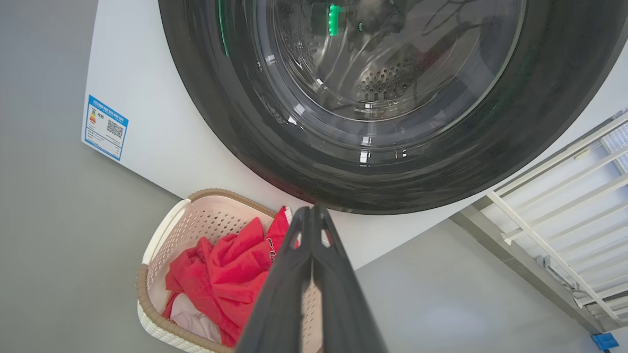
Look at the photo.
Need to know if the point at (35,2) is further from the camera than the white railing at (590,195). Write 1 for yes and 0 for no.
0
